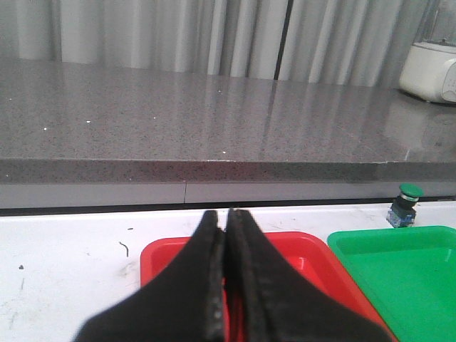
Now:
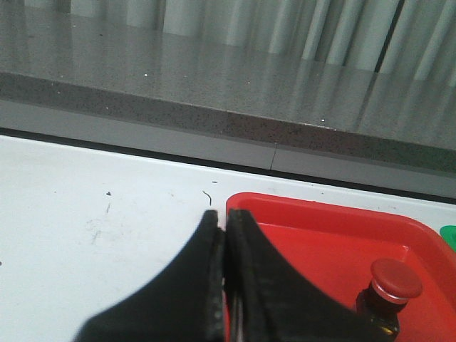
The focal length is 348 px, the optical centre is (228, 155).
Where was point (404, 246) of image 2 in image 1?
[301, 258]
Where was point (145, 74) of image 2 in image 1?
[45, 128]
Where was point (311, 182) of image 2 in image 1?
[222, 209]
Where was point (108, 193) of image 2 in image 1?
[21, 267]
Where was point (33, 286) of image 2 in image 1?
out of view
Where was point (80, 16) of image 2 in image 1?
out of view
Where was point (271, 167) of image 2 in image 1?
[184, 200]
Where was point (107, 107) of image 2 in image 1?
[6, 175]
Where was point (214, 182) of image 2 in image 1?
[130, 229]
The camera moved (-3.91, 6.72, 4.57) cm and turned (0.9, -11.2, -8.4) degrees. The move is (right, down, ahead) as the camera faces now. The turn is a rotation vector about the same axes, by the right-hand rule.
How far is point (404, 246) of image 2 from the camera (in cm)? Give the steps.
Match in image 1: (301, 258)
Lens distortion: small
With the camera's turn undone = (301, 258) rotated by (-0.9, 11.2, 8.4) degrees = (359, 286)
Shift in x = 359 − 404 = -45 px
Pixels from centre = 359 − 228 = 131 px
Depth = (focal length × move right − pixels from centre × move ahead) ÷ shift = (348 × (-3.91) − 131 × 4.57) ÷ (-45) = (-1360.68 − 598.67) ÷ (-45) = -1959.35 ÷ (-45) = 43.5 cm
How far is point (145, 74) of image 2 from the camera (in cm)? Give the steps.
Match in image 1: (45, 128)
Lens distortion: small
With the camera's turn undone = (45, 128) rotated by (-0.9, 11.2, 8.4) degrees = (130, 116)
Shift in y = 116 − 74 = 42 px
Pixels from centre = 116 − 155 = -39 px
Depth = (focal length × move down − pixels from centre × move ahead) ÷ shift = (348 × 6.72 − (-39) × 4.57) ÷ 42 = (2338.56 − (-178.23)) ÷ 42 = 2516.79 ÷ 42 = 59.9 cm
